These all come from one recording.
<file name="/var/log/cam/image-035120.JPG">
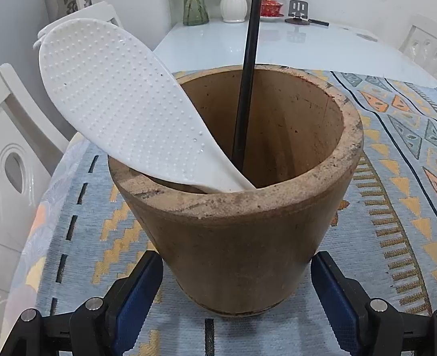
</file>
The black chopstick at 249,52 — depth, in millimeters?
It's about 109mm away.
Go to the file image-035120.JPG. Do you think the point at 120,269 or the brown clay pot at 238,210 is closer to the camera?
The brown clay pot at 238,210 is the nearer one.
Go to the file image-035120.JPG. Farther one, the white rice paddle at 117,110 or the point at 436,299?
Farther: the point at 436,299
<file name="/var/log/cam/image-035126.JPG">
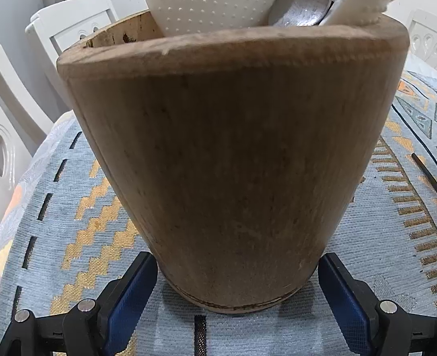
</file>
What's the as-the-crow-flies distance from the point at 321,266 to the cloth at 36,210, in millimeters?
About 209mm, straight-line.
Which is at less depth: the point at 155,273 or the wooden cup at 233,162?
The wooden cup at 233,162 is closest.
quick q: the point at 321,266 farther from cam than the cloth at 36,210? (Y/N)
N
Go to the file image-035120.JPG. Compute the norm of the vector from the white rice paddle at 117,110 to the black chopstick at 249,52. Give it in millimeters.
Roughly 70mm in a straight line.
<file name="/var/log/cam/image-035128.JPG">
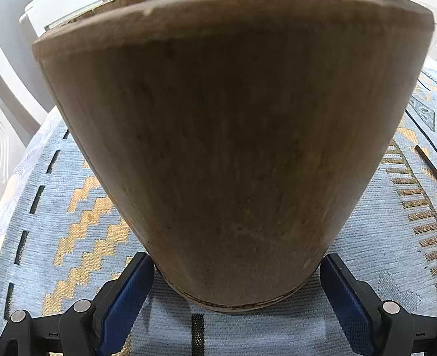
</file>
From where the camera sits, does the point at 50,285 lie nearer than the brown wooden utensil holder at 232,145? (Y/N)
N
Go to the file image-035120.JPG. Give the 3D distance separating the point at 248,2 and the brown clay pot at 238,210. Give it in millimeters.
That's roughly 949mm.
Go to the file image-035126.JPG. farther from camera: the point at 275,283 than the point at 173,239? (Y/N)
Y
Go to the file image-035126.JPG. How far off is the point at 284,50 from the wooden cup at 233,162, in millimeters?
Approximately 21mm.
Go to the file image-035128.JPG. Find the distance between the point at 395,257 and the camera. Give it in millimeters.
The depth is 114mm.
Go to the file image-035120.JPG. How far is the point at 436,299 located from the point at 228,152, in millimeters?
Around 204mm, point to point.
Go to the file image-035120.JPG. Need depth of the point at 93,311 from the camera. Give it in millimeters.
It's about 67mm away.
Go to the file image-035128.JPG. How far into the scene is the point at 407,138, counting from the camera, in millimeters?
It's 185mm away.
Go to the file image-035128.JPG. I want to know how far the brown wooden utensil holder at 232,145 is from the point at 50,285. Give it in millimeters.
~151mm
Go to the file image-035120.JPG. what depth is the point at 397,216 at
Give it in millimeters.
It's about 182mm away.
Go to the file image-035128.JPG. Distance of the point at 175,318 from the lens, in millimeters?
Its depth is about 106mm.
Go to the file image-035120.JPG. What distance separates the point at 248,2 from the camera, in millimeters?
Somewhere near 741mm.
